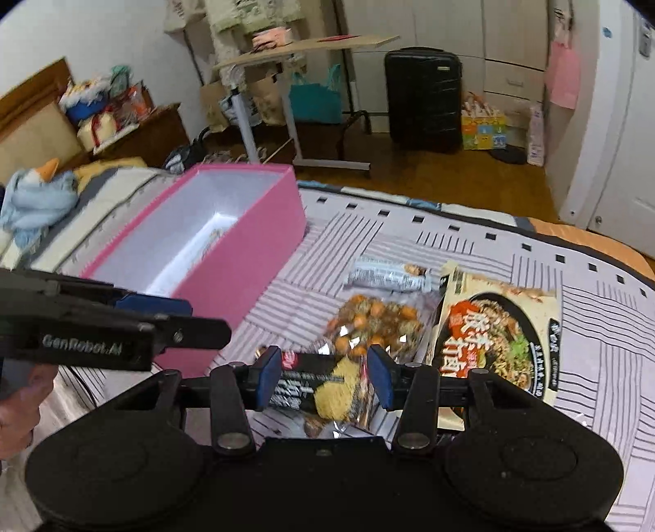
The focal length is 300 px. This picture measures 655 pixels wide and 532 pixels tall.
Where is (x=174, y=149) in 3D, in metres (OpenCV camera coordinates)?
(-0.674, -0.624, 1.186)

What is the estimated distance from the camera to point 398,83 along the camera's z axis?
3.740 feet

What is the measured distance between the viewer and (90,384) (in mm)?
326

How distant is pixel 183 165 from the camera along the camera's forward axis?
1.102 meters

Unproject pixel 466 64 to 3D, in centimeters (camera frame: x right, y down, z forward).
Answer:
(71.6, -109.2, 109.0)

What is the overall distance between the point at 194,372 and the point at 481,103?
165.8cm

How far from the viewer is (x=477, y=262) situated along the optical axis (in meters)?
0.345

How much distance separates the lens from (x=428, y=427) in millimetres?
62

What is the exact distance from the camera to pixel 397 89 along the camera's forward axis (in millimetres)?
1170

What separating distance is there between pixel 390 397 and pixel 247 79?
5.237ft

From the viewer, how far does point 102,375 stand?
1.096 feet

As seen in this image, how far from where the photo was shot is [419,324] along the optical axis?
26.4cm

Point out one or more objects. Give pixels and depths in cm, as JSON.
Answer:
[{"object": "black-and-yellow packet", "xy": [324, 388], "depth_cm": 23.1}]

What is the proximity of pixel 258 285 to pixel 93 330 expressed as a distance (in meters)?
0.282

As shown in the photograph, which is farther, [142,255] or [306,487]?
[142,255]

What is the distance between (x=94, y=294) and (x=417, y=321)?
10.15 inches

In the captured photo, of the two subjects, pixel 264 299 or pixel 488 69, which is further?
pixel 488 69

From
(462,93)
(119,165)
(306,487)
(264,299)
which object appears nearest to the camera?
(306,487)
